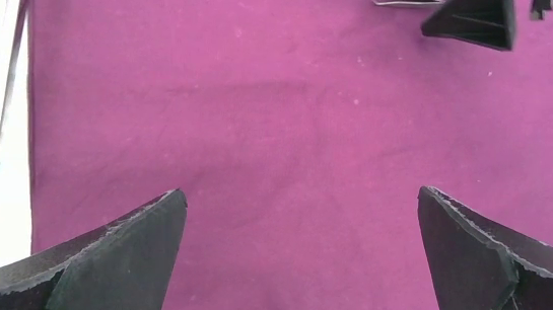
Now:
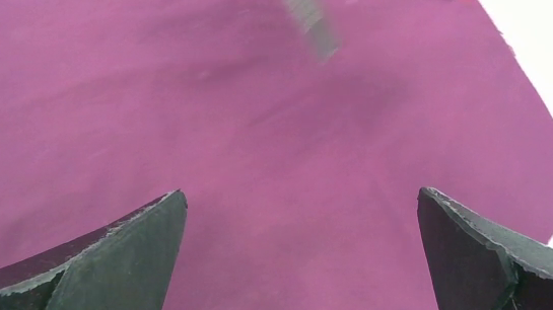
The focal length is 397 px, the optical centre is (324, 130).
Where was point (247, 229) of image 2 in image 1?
[359, 242]
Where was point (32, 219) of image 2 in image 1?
[213, 173]
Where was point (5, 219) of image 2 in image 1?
[196, 166]
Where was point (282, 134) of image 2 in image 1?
[407, 171]
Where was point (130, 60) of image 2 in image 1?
[309, 73]
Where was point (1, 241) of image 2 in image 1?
[190, 181]
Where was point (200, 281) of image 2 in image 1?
[313, 270]
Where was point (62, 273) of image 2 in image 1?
on the gripper
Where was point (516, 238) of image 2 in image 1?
on the gripper
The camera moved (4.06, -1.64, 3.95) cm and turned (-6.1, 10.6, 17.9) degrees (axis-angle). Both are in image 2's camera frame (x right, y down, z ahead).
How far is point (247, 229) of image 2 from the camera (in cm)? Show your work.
Same point in image 1: (359, 242)
Lens distortion: small
Corrected for the turn = (359, 242) rotated by (6.1, -10.6, -17.9) degrees = (312, 193)
Parallax in x = 312 − 247 = 65 px
Pixels from centre = 312 − 324 = -12 px
Depth = (focal length × move right − pixels from centre × move ahead) ÷ parallax = (397 × 4.06 − (-12) × 3.95) ÷ 65 = (1611.82 − (-47.4)) ÷ 65 = 1659.22 ÷ 65 = 25.5 cm
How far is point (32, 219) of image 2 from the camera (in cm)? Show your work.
Same point in image 1: (213, 173)
Lens distortion: small
Corrected for the turn = (213, 173) rotated by (6.1, -10.6, -17.9) degrees = (145, 178)
Parallax in x = 145 − 32 = 113 px
Pixels from centre = 145 − 324 = -179 px
Depth = (focal length × move right − pixels from centre × move ahead) ÷ parallax = (397 × 4.06 − (-179) × 3.95) ÷ 113 = (1611.82 − (-707.05)) ÷ 113 = 2318.87 ÷ 113 = 20.5 cm
